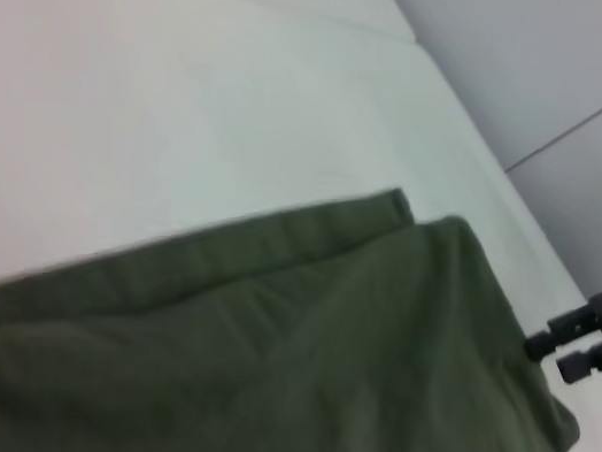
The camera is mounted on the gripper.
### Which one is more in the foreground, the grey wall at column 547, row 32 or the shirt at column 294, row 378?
The shirt

